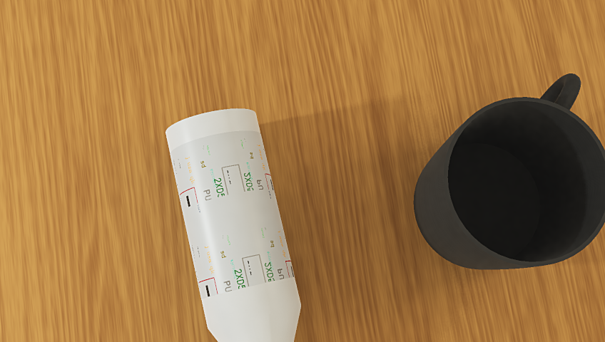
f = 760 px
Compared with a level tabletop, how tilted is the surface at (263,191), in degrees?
50
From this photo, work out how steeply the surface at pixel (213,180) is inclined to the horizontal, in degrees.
10
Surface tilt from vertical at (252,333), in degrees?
64
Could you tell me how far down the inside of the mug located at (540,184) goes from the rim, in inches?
4.1
